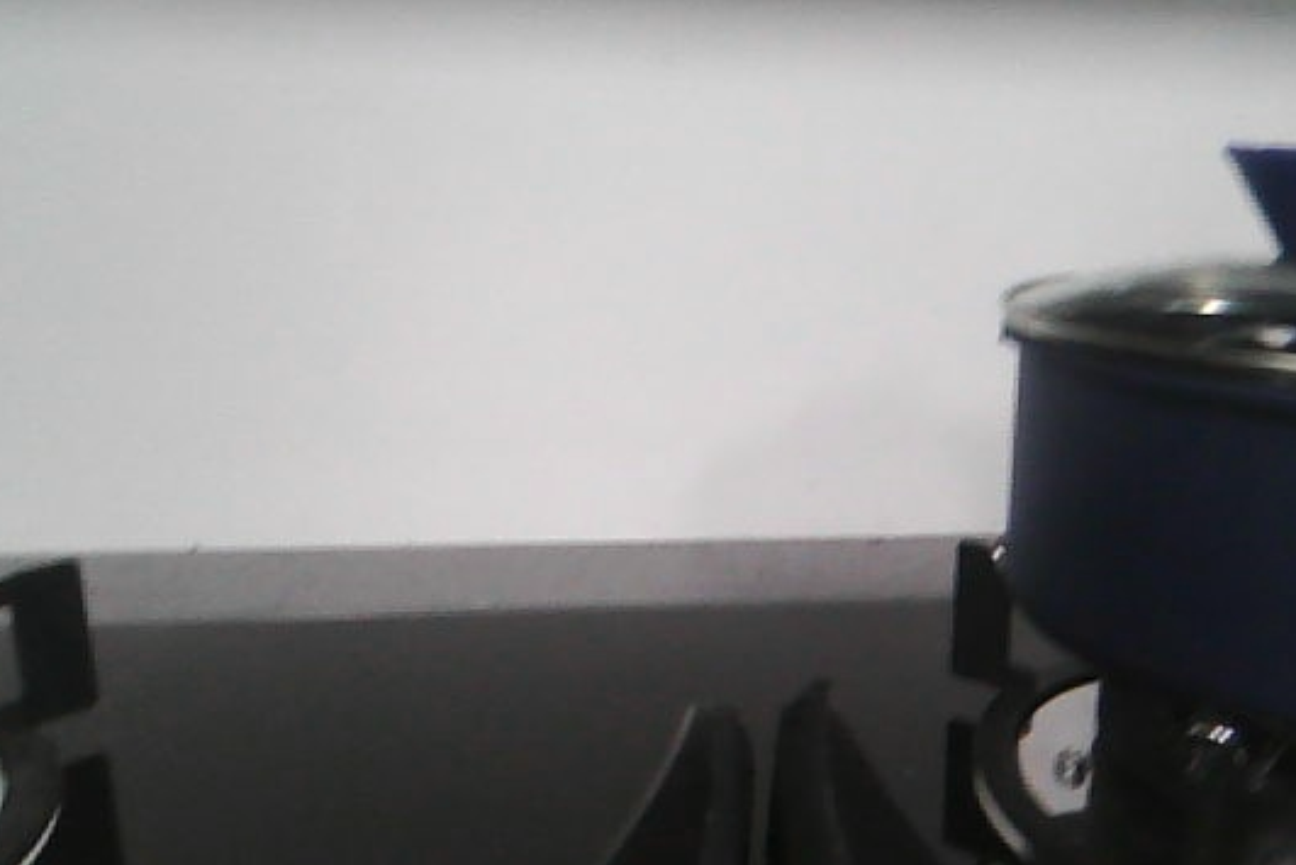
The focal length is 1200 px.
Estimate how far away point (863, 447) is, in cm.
58.9
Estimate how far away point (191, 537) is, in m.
0.552
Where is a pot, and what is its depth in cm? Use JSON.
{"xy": [1275, 520], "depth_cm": 26.0}
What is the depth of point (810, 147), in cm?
54.1
